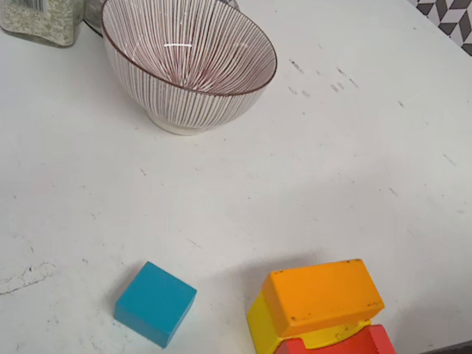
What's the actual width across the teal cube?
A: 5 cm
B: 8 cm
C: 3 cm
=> C: 3 cm
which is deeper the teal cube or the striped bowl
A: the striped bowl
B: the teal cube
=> A: the striped bowl
